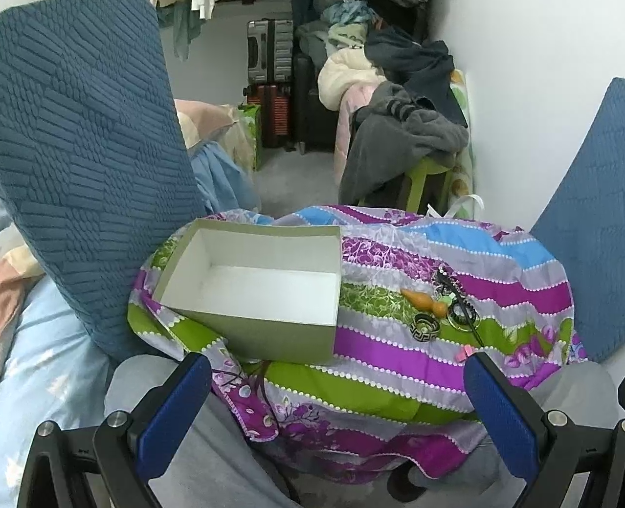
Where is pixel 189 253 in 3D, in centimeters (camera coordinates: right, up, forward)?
(-19.9, 0.3, 45.8)

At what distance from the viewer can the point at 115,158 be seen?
0.317m

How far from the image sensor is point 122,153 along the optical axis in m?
0.329

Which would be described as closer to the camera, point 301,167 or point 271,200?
point 271,200

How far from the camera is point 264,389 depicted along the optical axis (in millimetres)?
375

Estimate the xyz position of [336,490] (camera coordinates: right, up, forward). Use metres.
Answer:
(0.045, -0.571, 0.563)

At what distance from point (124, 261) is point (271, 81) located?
1549 mm

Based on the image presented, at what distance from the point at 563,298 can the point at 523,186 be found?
1.316ft

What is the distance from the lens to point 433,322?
0.445 metres

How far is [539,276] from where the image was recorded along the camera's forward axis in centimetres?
49.7

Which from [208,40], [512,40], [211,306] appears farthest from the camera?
[208,40]

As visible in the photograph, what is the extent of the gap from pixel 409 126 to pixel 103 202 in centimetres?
83.3

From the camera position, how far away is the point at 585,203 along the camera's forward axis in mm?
401

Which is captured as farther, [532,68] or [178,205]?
[532,68]

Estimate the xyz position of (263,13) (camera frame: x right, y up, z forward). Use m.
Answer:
(-0.390, 1.710, 1.624)

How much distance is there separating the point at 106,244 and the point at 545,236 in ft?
2.607

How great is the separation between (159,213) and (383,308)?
38.7 cm

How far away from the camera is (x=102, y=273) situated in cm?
30.1

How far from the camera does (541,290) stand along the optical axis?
1.567 feet

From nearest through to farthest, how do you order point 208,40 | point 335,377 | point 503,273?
point 335,377 < point 503,273 < point 208,40

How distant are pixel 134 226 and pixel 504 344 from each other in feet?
1.996

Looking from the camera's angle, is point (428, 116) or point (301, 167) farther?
point (301, 167)

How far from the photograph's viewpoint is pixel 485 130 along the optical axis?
0.880m
